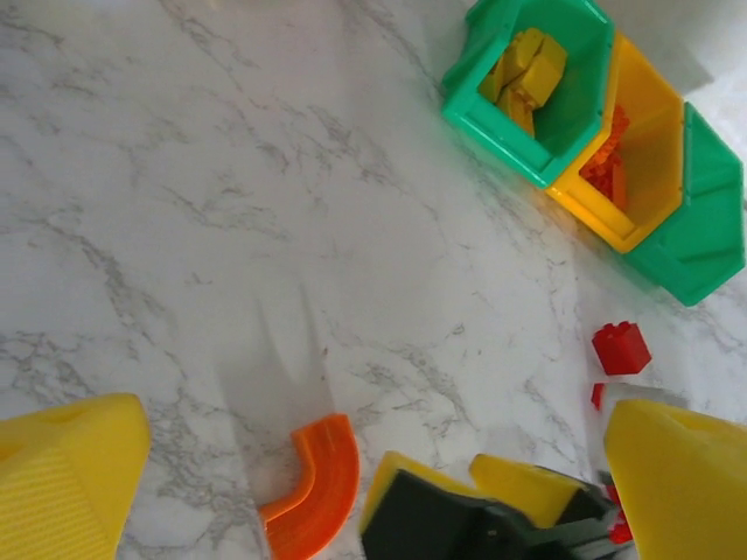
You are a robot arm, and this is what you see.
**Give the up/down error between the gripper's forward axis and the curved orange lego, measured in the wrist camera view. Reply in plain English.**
In the eye-in-hand camera, the up/down gap between the gripper's aim and the curved orange lego is 17.4cm down.

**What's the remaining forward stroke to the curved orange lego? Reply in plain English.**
The forward distance from the fingertips along the tool axis to the curved orange lego is 8.8cm.

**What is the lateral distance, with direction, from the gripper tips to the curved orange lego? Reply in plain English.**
Taken left-right from the claw, the curved orange lego is located 4.0cm to the left.

